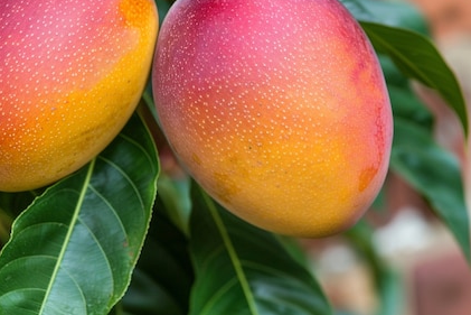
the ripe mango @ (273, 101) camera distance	48.5 centimeters
